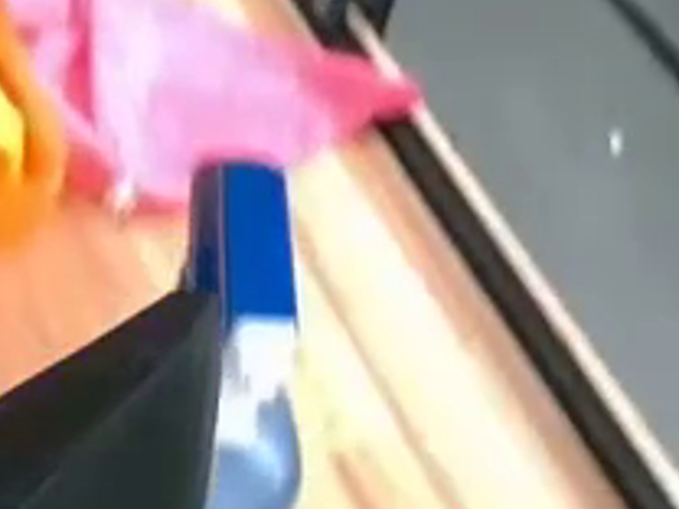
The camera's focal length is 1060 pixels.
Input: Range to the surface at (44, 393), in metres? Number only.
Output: 0.082
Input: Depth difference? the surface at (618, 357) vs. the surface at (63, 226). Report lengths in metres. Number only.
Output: 1.157
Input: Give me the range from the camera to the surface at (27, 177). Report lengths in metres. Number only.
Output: 0.577
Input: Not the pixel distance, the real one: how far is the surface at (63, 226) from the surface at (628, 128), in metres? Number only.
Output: 1.659
